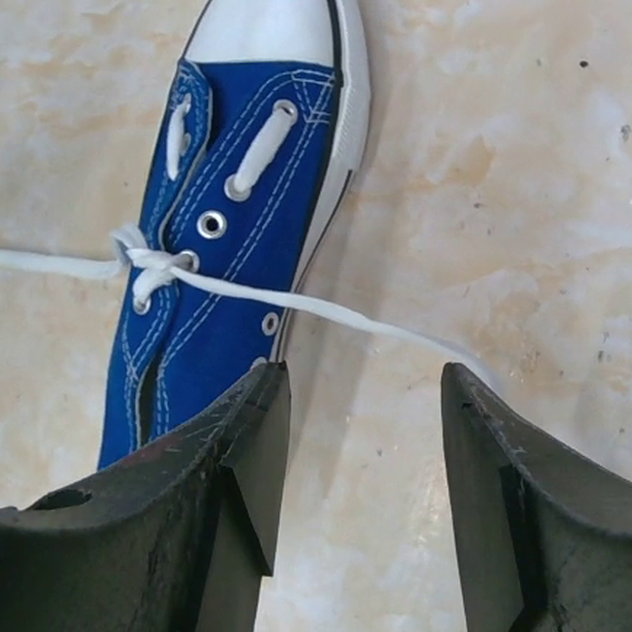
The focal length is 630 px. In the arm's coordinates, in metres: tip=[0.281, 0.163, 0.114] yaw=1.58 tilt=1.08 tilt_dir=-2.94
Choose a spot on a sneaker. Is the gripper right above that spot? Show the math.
Sneaker: pixel (259, 149)
Spot straight below the gripper: (453, 384)
Gap right in the picture ~ -0.054 m
Gap up in the picture ~ 0.081 m
Picture right, in the arm's axes = (cos(yaw), sin(yaw)) = (cos(1.58), sin(1.58)) = (-0.009, 1.000)
Picture up, in the arm's axes = (-sin(yaw), cos(yaw)) = (-1.000, -0.009)
Move = gap right * picture right + gap up * picture up = -0.054 * (-0.009, 1.000) + 0.081 * (-1.000, -0.009) = (-0.081, -0.055) m
New position = tip + move = (0.281, 0.163) + (-0.081, -0.055) = (0.200, 0.108) m
Length of the move = sqrt((-0.081)**2 + (-0.055)**2) = 0.098 m
Lined up (within 0.02 m)? 0.098 >= 0.02, so no
